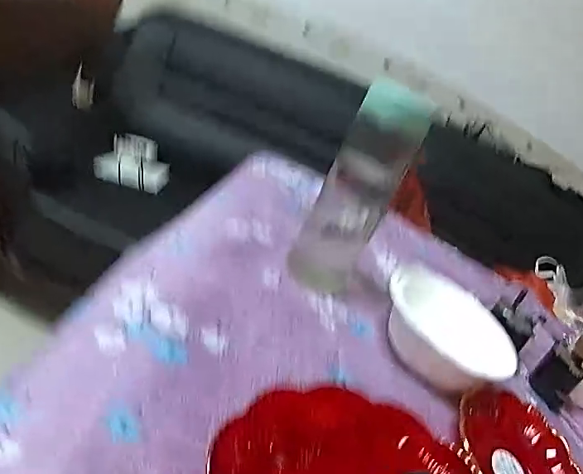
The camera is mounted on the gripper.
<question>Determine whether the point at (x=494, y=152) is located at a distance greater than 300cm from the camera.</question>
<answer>no</answer>
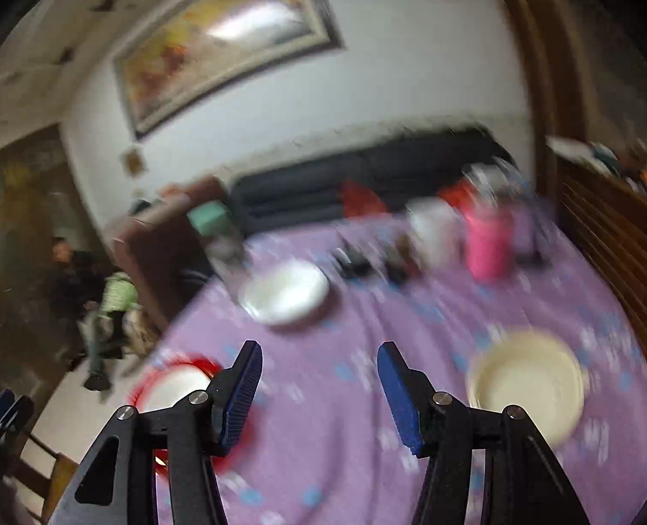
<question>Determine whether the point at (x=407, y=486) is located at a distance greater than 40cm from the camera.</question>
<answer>no</answer>
